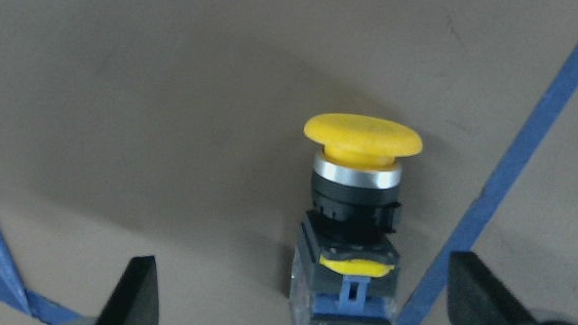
(1) Is the yellow button located at x=357, y=143 less than 10 cm from where the fingers end?
1) Yes
2) No
Solution: 1
